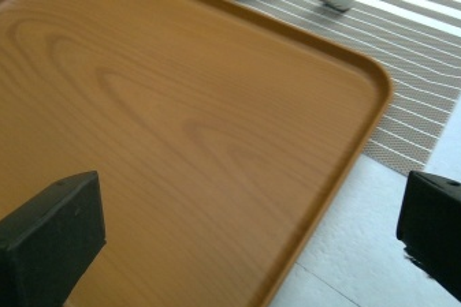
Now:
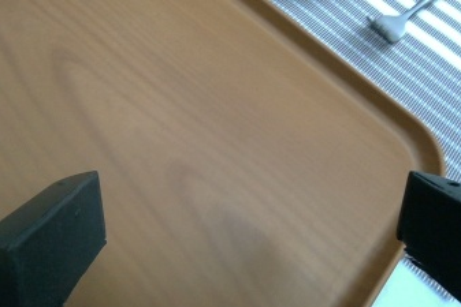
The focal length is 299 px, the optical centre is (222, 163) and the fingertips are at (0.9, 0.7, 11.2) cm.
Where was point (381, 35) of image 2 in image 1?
[334, 8]
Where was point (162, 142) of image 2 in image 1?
[177, 110]
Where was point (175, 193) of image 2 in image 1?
[192, 139]
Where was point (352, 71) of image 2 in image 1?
[310, 36]
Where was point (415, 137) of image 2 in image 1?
[368, 70]
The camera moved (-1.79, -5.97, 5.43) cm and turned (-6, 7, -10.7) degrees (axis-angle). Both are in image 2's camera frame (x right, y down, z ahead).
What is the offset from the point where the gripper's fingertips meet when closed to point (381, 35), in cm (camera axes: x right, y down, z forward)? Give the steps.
Match in image 1: (334, 8)
Lens distortion: small
Without the rotation = (334, 8) rotated by (6, -7, 10.7) degrees = (329, -5)
Shift in x = 329 - 381 = -52 px
Pixels from centre = 329 - 222 = 107 px
Depth = (focal length * move right - pixels from centre * move ahead) / shift = (299 * (-1.79) - 107 * 5.43) / (-52) = (-535.21 - 581.01) / (-52) = -1116.22 / (-52) = 21.5 cm
Right of the camera ≈ 11.6 cm
Down from the camera ≈ -9.3 cm
From the fingertips = (right, down, depth) - fingertips = (11.6, -9.3, 21.5) - (0.9, 0.7, 11.2) = (10.7, -10.0, 10.3) cm
Between the fingers? no
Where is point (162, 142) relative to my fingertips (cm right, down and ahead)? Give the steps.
Match in image 1: (177, 110)
Lens distortion: small
Without the rotation = (177, 110) rotated by (6, -7, 10.7) degrees = (152, 64)
Shift in y = 64 - 142 = -78 px
Pixels from centre = 64 - 163 = -99 px
Depth = (focal length * move down - pixels from centre * move ahead) / shift = (299 * (-5.97) - (-99) * 5.43) / (-78) = (-1785.03 - (-537.57)) / (-78) = -1247.46 / (-78) = 16.0 cm
Right of the camera = (x - centre x) * depth / focal length = (162 - 222) * 16.0 / 299 = -3.2 cm
Down from the camera = (y - centre y) * depth / focal length = (142 - 163) * 16.0 / 299 = -1.1 cm
From the fingertips = (right, down, depth) - fingertips = (-3.2, -1.1, 16.0) - (0.9, 0.7, 11.2) = (-4.1, -1.8, 4.8) cm
Between the fingers? no
